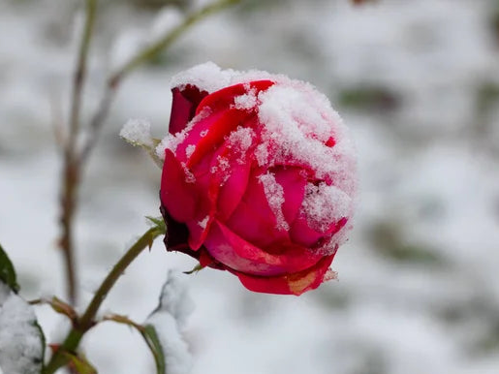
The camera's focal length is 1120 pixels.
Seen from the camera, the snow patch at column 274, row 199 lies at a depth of twenty-three centimetres.
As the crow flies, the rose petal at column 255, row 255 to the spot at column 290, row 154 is two centimetres.
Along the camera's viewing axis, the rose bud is twenty-three centimetres out.
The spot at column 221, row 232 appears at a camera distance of twenty-three centimetres.
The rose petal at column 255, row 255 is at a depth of twenty-three centimetres.
